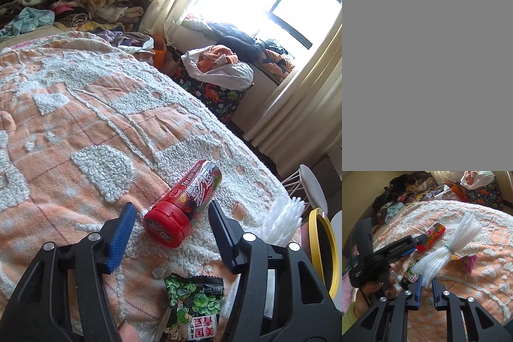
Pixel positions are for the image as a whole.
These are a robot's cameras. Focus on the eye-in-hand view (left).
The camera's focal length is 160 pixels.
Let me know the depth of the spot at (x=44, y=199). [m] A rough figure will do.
0.09 metres
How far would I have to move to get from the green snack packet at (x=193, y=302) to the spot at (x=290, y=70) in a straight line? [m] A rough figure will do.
1.47 metres
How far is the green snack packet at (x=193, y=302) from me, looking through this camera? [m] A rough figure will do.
0.09 metres
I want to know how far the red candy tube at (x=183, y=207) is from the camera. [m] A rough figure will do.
0.12 metres
